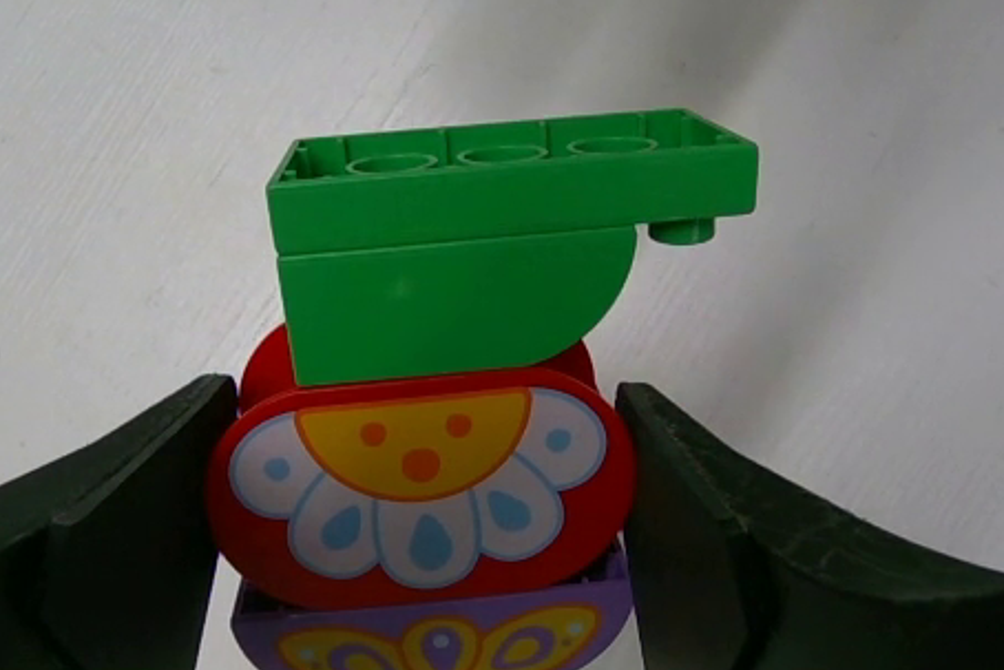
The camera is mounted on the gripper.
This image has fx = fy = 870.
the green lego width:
5.7 cm
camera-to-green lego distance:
11.2 cm
